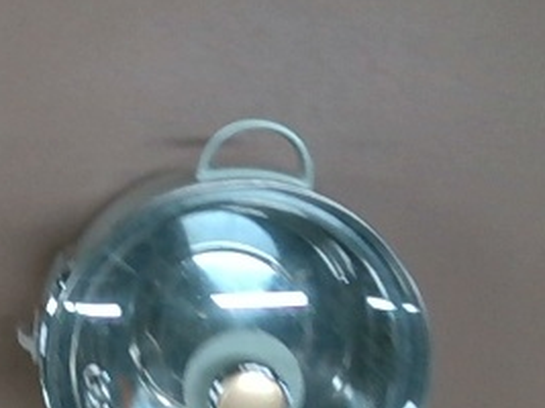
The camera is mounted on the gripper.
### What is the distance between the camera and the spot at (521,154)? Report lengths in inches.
25.1 inches

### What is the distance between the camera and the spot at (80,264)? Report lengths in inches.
19.2 inches

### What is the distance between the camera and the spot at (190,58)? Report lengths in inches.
23.3 inches

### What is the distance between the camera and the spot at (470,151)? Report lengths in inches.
24.9 inches

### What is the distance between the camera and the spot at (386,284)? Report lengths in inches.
20.8 inches

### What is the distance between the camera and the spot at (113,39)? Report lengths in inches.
22.9 inches

